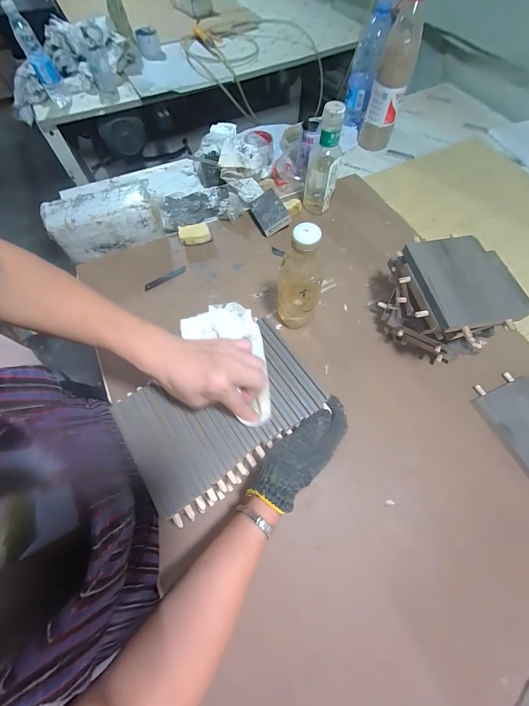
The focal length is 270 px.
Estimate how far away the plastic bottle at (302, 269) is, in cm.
44.6
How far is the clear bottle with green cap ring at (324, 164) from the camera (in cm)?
58.8
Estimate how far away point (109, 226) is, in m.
0.56
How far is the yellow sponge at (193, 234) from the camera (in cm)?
61.4
